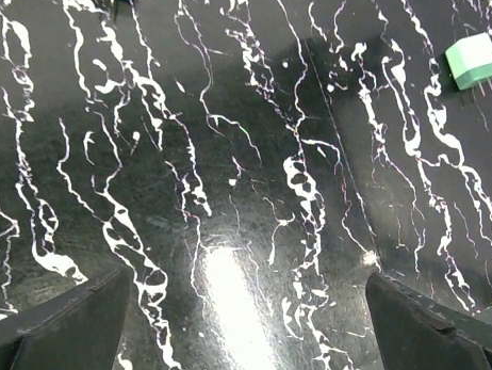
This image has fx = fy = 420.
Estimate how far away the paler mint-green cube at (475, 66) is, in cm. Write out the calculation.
Physical size ≈ 4.6 cm
Edges: (464, 39), (482, 81)
Size in the image = √((482 - 464)² + (81 - 39)²) = 46 px
Distance = focal length × physical size / size in the image = 420 × 4.6 / 46 = 42.0 cm
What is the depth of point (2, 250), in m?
0.316
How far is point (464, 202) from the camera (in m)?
0.422
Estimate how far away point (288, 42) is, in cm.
39.4
